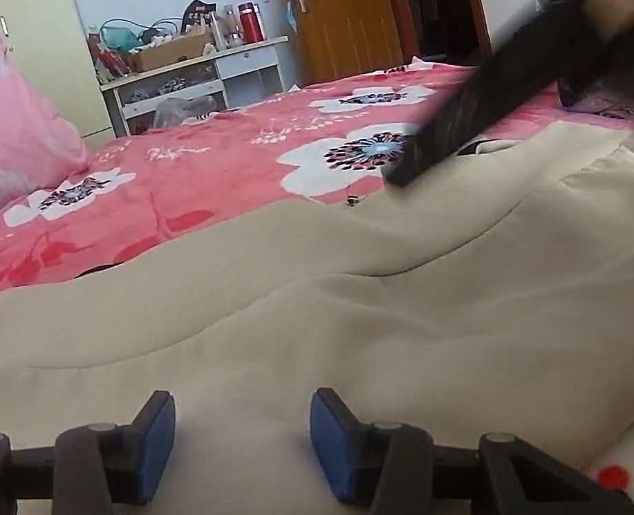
Prompt: At what distance from the camera does the spot at pixel (237, 19) appear? A rough figure will do.
Response: 2.2 m.

Prompt: At what distance from the camera does the spot at pixel (39, 315) appear? A rough figure will do.
Response: 0.2 m.

Prompt: At what distance from the camera does the spot at pixel (262, 63) appear? A rough figure will do.
Response: 2.3 m.

Prompt: At what distance from the camera does the spot at pixel (309, 322) appear? A rough figure will do.
Response: 0.2 m.

Prompt: At what distance from the camera does the spot at pixel (524, 462) appear? A rough figure will do.
Response: 0.1 m.

Prompt: At what distance from the camera does the spot at pixel (171, 104) appear? A rough figure will do.
Response: 2.0 m.

